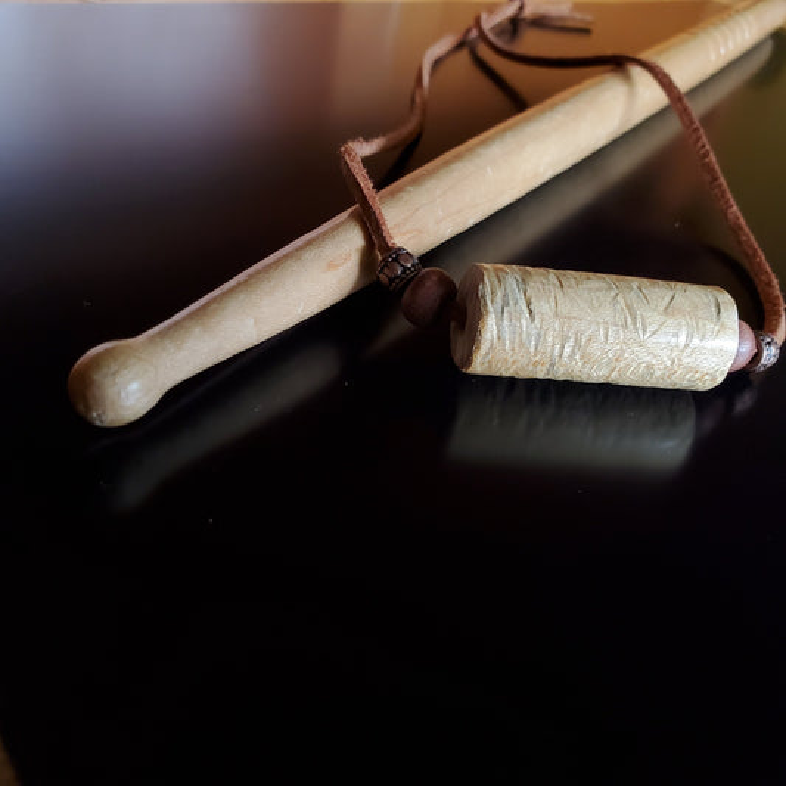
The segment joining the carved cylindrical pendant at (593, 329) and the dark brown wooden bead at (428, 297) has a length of 22 mm.
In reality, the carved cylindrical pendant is 14 mm wide.
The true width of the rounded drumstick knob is 10 mm.
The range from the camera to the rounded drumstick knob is 156 mm.
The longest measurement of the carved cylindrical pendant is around 37 mm.
